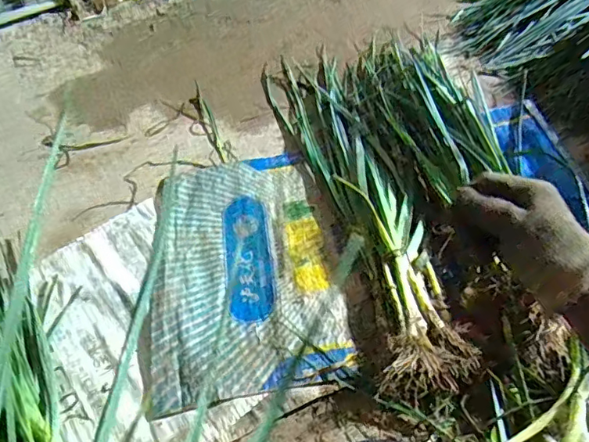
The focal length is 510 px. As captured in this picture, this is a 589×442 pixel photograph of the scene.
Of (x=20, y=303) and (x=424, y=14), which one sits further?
(x=424, y=14)

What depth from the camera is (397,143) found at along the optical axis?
1.151 m

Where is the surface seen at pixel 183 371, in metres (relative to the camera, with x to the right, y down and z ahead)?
(-0.183, 0.250, 0.864)

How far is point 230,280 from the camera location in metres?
0.983

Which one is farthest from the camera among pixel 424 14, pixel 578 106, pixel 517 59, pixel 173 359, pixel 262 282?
pixel 424 14

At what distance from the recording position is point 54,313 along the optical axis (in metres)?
0.983

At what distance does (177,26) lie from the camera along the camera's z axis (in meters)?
1.740

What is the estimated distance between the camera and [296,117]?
1330 millimetres

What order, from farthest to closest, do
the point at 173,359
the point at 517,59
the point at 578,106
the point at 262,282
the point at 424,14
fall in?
the point at 424,14, the point at 517,59, the point at 578,106, the point at 262,282, the point at 173,359

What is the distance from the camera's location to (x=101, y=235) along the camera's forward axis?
1121mm

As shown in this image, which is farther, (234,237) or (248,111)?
(248,111)

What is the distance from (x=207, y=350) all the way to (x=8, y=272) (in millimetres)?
491

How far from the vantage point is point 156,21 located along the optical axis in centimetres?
178.7

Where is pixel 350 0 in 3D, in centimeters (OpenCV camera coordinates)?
(19.8, -78.4, 181.8)

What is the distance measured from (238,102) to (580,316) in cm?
119.5

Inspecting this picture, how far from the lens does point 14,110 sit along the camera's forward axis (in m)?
1.516

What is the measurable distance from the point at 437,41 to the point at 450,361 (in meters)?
1.126

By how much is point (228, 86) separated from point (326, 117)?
34.7 cm

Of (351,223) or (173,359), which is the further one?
(351,223)

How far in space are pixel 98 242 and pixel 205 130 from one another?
0.410 m

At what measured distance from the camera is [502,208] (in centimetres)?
37.7

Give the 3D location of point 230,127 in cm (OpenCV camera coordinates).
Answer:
(-16.6, -24.4, 134.8)

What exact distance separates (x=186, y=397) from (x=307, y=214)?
0.435 metres
